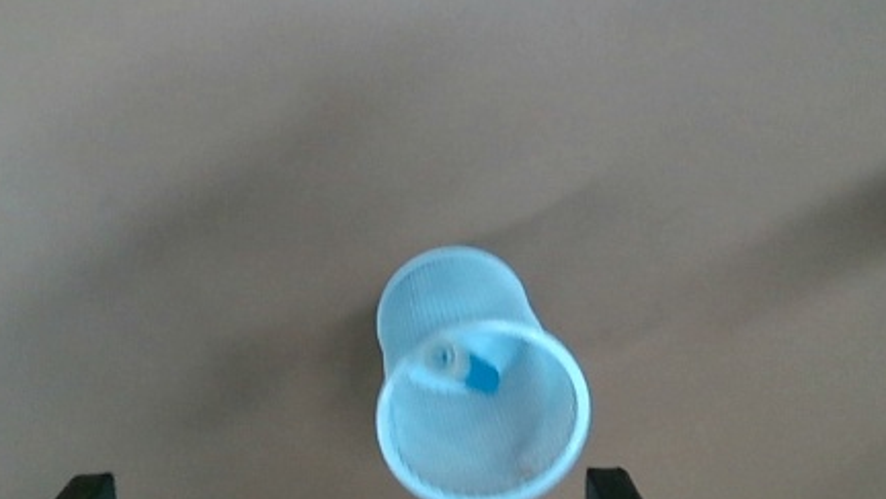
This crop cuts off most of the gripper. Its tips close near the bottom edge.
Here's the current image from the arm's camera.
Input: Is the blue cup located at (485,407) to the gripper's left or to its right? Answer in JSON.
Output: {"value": "right"}
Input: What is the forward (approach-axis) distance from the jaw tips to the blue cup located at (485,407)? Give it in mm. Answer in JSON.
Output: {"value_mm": 245}
